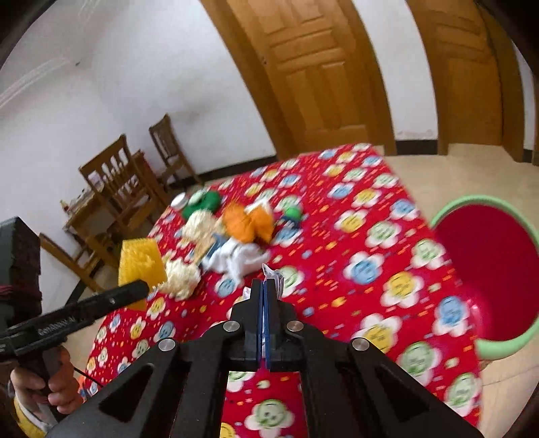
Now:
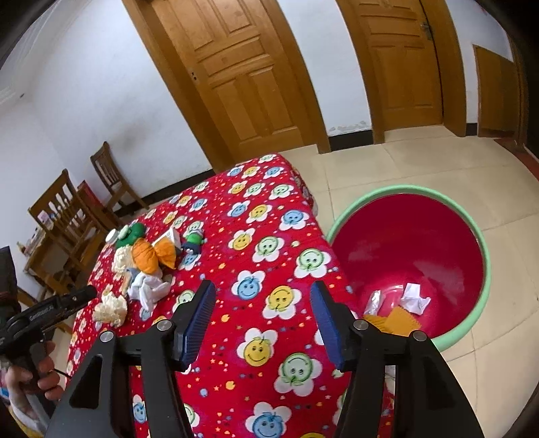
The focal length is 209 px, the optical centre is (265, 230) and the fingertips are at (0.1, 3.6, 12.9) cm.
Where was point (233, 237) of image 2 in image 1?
[340, 217]
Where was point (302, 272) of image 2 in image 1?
[419, 261]
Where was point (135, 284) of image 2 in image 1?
[224, 252]
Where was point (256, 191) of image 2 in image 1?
[358, 176]
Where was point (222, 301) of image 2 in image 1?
[336, 283]
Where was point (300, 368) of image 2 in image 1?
[421, 358]
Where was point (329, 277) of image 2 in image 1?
[442, 270]
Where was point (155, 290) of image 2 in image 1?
[250, 262]
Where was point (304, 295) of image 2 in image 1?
[424, 284]
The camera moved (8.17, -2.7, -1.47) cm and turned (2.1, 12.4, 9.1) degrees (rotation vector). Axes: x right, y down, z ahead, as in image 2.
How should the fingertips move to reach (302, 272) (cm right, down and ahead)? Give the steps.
In image 1: (419, 261)
Lens distortion: too large to triangulate
Depth by eye ~ 20.7 cm
Right of the camera ~ 3.8 cm
Down from the camera ~ 4.3 cm
From the fingertips = (right, down, depth) - fingertips = (3.8, 4.3, 20.7) - (0.1, 3.6, 12.9) = (3.7, 0.7, 7.8) cm
If I closed now, would that point be between the fingertips? no
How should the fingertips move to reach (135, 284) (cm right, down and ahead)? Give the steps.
In image 1: (224, 252)
Lens distortion: too large to triangulate
Depth by eye ~ 23.1 cm
Right of the camera ~ -17.1 cm
Down from the camera ~ 7.1 cm
From the fingertips = (right, down, depth) - fingertips = (-17.1, 7.1, 23.1) - (0.1, 3.6, 12.9) = (-17.2, 3.5, 10.2) cm
If I closed now, would that point be between the fingertips? no
